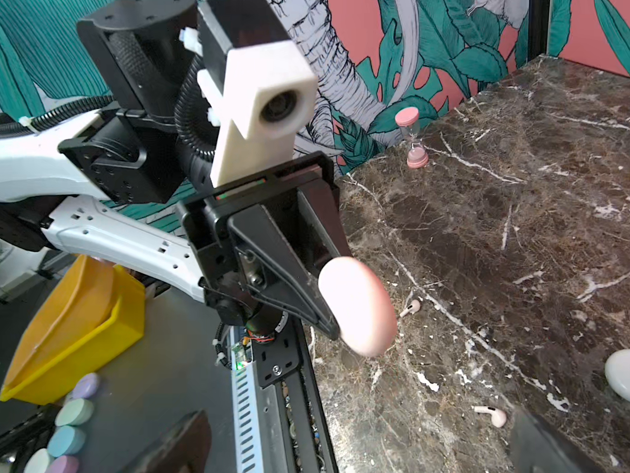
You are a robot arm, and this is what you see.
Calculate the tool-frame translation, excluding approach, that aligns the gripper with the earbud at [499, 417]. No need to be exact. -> right by 151 mm and down by 201 mm
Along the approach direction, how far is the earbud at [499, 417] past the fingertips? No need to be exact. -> 152 mm
